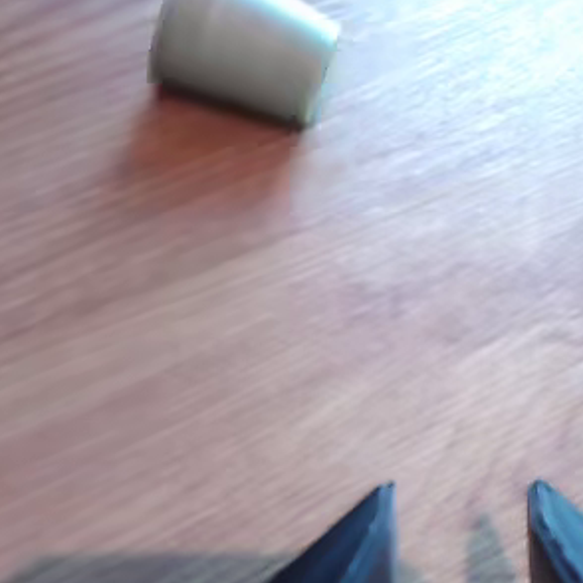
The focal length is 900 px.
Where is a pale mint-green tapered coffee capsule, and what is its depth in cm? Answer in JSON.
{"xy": [238, 42], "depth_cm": 20.6}
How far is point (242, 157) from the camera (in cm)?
21.3
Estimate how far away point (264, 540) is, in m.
0.16
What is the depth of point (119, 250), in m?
0.19
